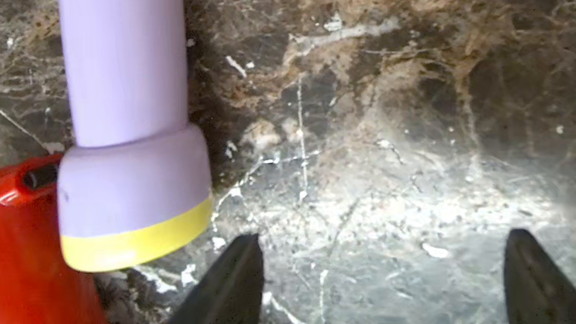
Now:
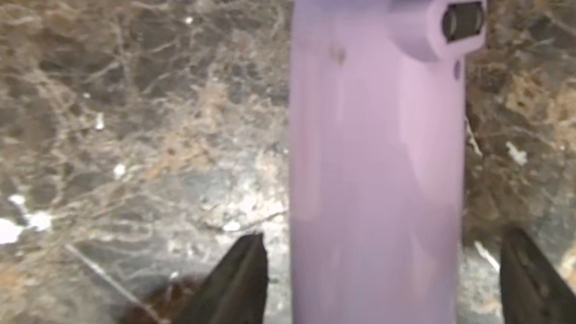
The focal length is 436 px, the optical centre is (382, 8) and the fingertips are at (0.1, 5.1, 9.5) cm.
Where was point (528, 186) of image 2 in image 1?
[253, 11]
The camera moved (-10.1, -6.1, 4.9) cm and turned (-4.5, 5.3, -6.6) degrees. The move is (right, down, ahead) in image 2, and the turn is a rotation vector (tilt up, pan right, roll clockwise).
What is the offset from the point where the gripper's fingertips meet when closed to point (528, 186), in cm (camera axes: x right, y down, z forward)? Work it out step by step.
Match in image 1: (253, 11)
Lens distortion: small
With the camera's turn undone = (253, 11) rotated by (4.5, -5.3, 6.6) degrees = (210, -42)
Parallax in x = 210 - 528 = -318 px
Pixels from centre = 210 - 382 = -172 px
Depth = (focal length * move right - pixels from centre * move ahead) / parallax = (436 * (-10.1) - (-172) * 4.9) / (-318) = (-4403.6 - (-842.8)) / (-318) = -3560.8 / (-318) = 11.2 cm
Right of the camera ≈ 3.8 cm
Down from the camera ≈ 4.3 cm
Offset = (right, down, depth) - fingertips = (3.8, 4.3, 11.2) - (0.1, 5.1, 9.5) = (3.7, -0.8, 1.7) cm
Would the fingertips close on that exact spot? no
